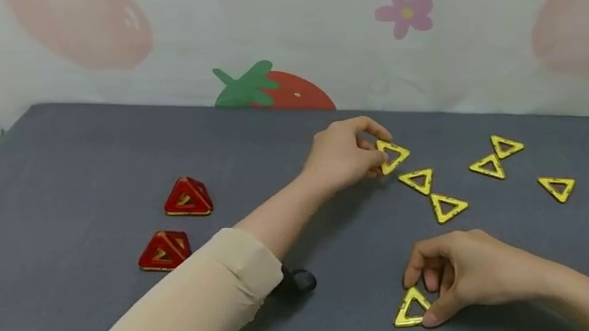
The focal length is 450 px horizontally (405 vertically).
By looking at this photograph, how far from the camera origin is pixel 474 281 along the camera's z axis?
364 millimetres

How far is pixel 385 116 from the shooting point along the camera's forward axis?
0.635 meters

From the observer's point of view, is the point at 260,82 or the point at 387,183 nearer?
the point at 387,183

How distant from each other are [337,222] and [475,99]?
281 millimetres

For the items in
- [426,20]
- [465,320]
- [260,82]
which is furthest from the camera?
[260,82]

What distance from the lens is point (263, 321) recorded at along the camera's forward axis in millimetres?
434

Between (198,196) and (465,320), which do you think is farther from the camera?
(198,196)

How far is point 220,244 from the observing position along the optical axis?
36.5 centimetres

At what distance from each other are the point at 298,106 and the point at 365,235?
0.255 meters

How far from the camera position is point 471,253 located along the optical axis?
1.236 feet

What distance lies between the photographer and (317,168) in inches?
16.62

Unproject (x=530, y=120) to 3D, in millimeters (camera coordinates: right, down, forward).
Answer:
(331, -71, 593)

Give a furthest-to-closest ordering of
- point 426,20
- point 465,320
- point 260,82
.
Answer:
point 260,82 → point 426,20 → point 465,320

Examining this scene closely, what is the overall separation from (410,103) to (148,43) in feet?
1.135

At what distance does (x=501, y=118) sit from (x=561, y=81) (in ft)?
0.323

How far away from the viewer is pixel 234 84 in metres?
0.642

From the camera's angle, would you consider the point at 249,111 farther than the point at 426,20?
Yes

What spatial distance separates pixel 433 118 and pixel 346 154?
0.787 feet

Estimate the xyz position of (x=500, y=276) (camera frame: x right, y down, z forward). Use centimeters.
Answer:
(16.4, 10.1, 34.6)

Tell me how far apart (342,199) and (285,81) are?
0.204 m

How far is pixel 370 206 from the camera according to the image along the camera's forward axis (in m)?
0.517

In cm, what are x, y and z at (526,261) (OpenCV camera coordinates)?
(18.5, 8.8, 34.2)

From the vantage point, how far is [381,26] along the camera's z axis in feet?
1.786
